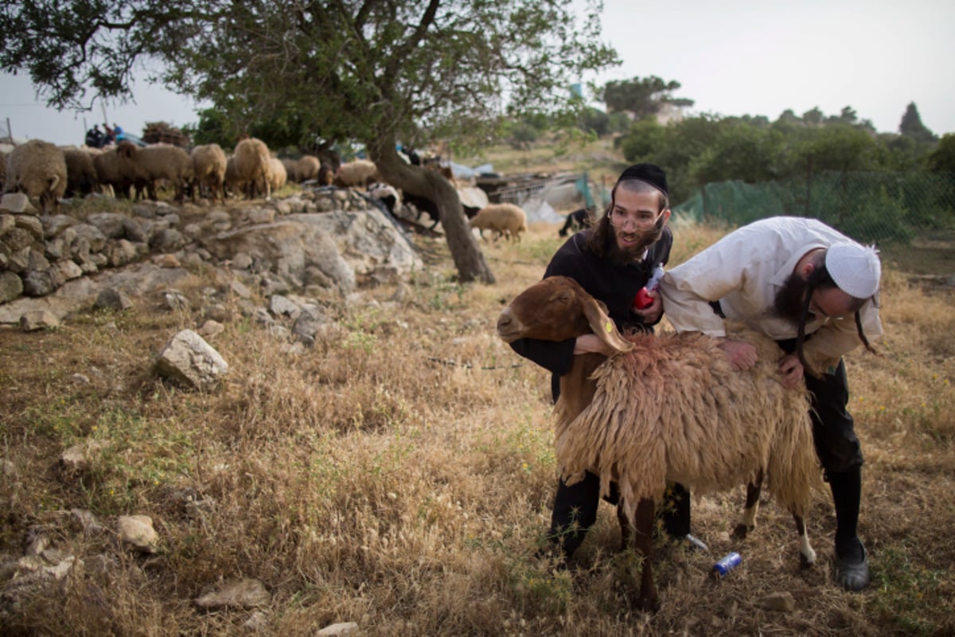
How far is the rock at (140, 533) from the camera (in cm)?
301.6
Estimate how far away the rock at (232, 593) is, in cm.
275.4
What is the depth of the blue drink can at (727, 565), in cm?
300.0
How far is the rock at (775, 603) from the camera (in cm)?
276.4
